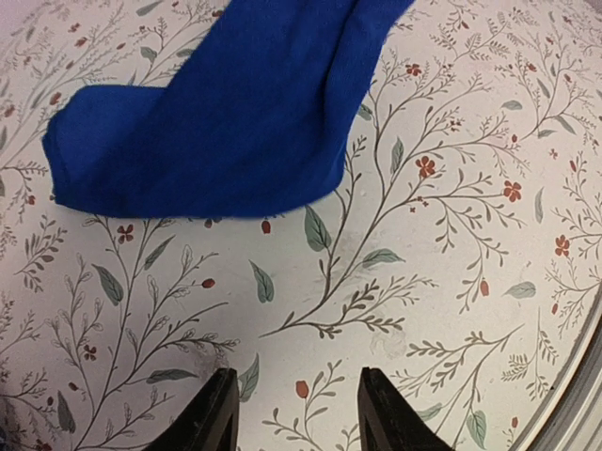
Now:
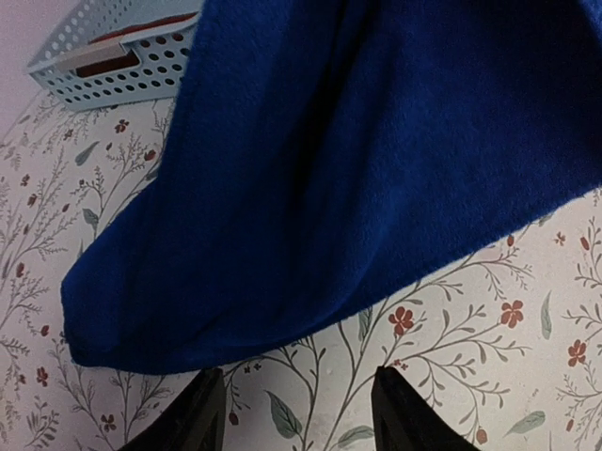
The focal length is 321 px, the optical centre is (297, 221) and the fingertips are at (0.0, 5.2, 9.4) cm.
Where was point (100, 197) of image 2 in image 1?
[161, 39]
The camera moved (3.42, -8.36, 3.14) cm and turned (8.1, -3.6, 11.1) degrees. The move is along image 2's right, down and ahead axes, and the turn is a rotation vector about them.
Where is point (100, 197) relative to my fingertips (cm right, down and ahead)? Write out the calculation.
Match in image 1: (161, 39)
Lens distortion: too large to triangulate
Estimated depth ≈ 23.6 cm
Right of the camera ≈ -16.7 cm
Down from the camera ≈ -2.0 cm
Offset = (right, down, depth) - fingertips = (-16.7, -2.0, 23.6) - (0.0, 5.2, 9.4) = (-16.7, -7.2, 14.2) cm
Is that point where the fingertips would close? no
